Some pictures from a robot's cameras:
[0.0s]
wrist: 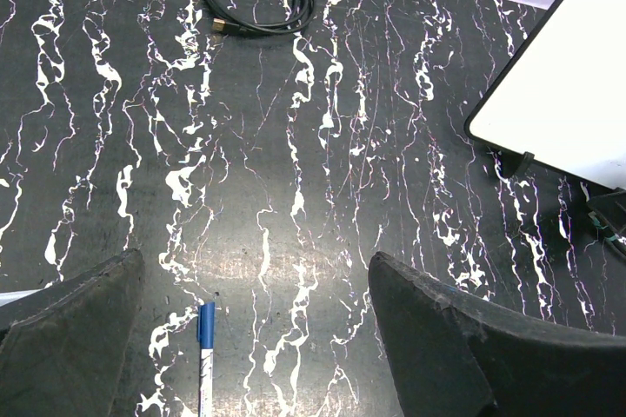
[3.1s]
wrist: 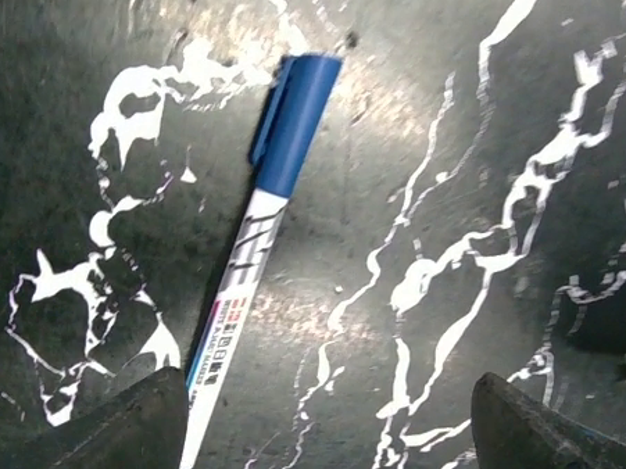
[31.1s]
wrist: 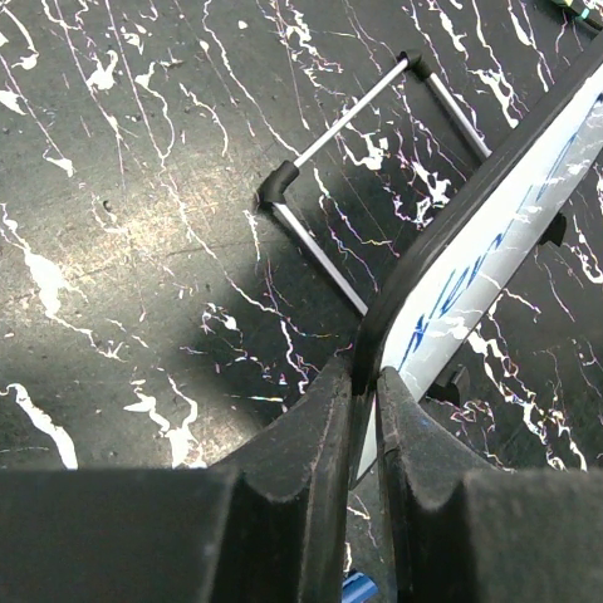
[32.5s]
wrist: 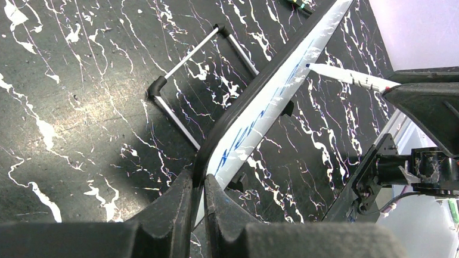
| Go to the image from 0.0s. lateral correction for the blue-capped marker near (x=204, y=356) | left |
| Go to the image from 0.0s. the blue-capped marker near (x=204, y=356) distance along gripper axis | 3.4 centimetres |
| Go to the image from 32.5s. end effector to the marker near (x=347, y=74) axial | 9.1 centimetres |
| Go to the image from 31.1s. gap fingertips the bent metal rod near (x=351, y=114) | 22.1 centimetres |
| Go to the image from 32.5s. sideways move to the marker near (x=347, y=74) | right 11.8 centimetres |
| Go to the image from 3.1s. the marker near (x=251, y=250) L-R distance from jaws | left 2.3 centimetres |
